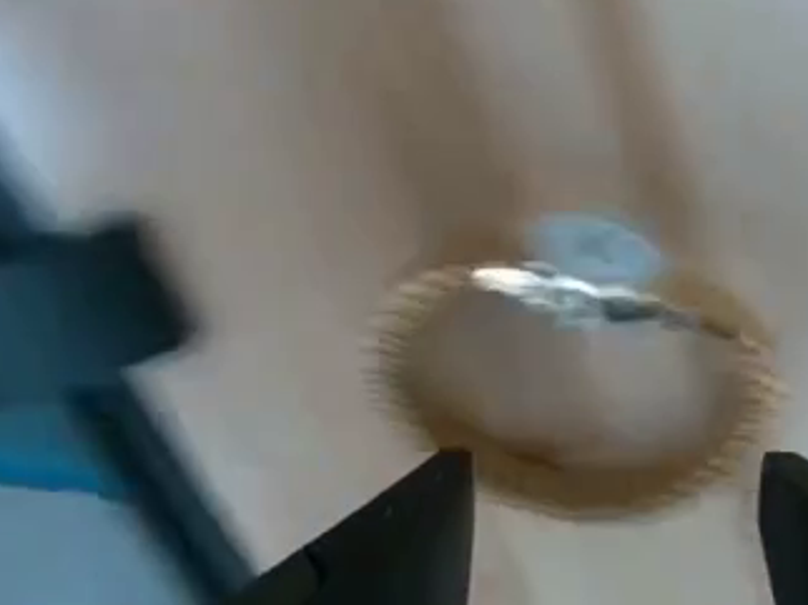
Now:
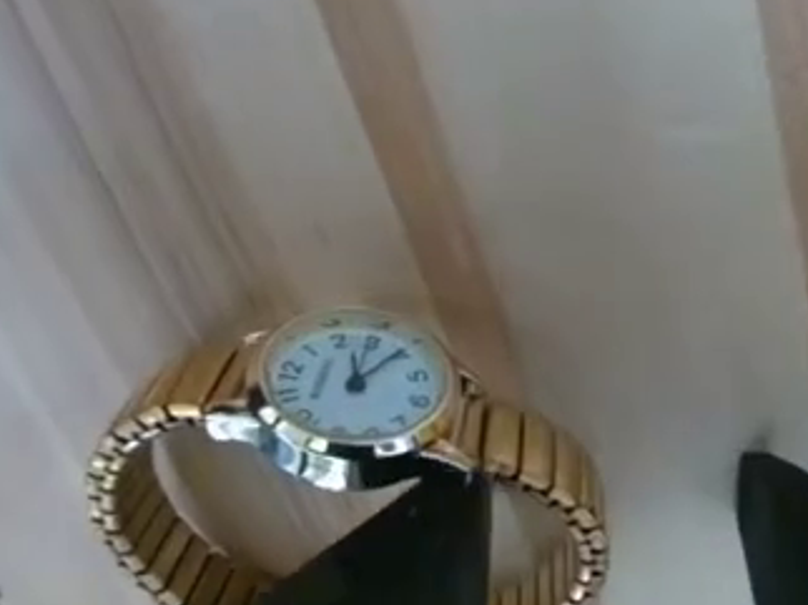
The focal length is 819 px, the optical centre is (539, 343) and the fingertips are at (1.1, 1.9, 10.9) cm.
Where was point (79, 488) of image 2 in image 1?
[359, 344]
